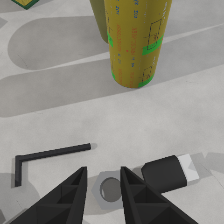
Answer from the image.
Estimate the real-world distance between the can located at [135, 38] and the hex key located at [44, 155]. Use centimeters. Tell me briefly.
That's roughly 14.5 centimeters.
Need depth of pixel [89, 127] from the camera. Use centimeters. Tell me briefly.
The camera is 22.1 centimeters from pixel [89, 127].
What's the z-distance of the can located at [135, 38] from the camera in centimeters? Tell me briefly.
It's roughly 16.1 centimeters from the lens.
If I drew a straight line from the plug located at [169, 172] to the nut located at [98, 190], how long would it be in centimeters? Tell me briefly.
About 6.7 centimeters, straight-line.
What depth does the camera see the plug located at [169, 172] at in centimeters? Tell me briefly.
18.3 centimeters, roughly.
